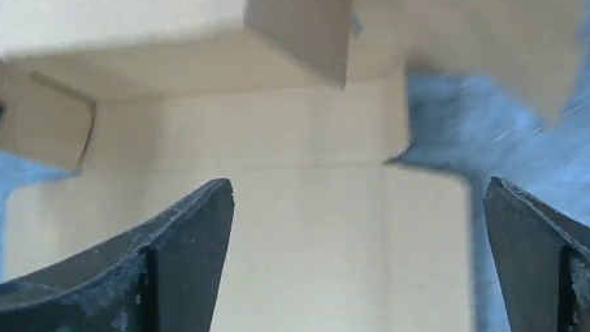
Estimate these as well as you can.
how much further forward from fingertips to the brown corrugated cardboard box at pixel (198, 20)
Approximately 6.5 cm
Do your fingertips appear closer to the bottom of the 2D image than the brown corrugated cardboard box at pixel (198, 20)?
Yes
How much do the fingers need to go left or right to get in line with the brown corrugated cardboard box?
Left 5.6 cm
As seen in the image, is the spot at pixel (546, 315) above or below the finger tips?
Below
